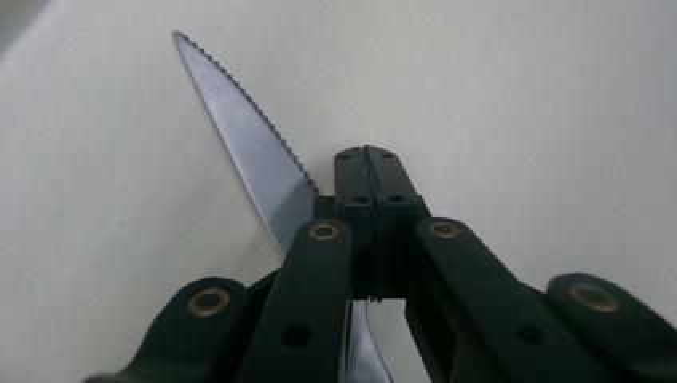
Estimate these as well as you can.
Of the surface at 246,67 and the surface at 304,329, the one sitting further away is the surface at 246,67.
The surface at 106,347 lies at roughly 94 mm from the camera.
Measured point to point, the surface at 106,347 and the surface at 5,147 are 63 mm apart.
